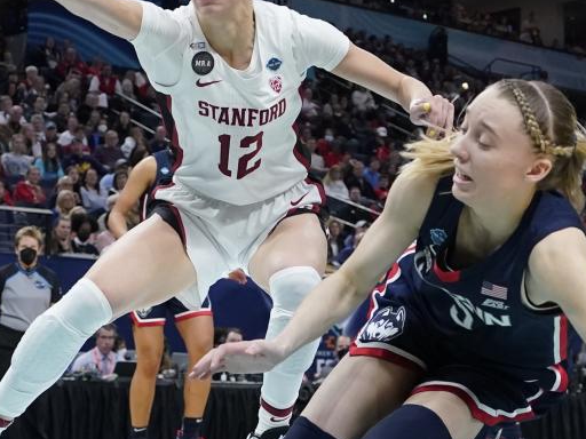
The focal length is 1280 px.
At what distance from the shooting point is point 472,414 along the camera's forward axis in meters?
3.85

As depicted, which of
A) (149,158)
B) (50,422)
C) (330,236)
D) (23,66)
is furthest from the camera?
(23,66)

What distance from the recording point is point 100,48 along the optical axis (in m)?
20.4

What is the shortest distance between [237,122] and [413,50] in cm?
2205

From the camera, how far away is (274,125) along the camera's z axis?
468cm

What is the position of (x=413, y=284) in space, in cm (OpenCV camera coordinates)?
(37, 20, 399)

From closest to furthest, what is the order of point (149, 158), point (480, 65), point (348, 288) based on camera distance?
point (348, 288) < point (149, 158) < point (480, 65)

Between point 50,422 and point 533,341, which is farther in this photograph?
point 50,422

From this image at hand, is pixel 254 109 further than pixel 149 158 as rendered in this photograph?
No

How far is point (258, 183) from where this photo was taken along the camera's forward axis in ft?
15.4

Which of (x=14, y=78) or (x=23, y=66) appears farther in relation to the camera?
(x=23, y=66)

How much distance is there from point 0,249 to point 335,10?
48.8 feet

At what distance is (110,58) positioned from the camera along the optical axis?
20.5 metres

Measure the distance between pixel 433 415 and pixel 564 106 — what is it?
3.13ft

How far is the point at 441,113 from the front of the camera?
4079 millimetres

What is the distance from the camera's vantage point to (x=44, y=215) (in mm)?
11585

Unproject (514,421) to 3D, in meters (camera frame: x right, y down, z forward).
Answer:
(0.68, 0.62, 3.98)

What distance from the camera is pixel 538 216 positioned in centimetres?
345

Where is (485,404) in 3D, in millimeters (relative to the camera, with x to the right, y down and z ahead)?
(576, 553, 3877)

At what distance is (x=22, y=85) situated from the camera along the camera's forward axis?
634 inches

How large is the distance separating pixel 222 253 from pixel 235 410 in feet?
19.0

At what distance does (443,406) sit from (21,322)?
5.09m

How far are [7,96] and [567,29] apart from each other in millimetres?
22270
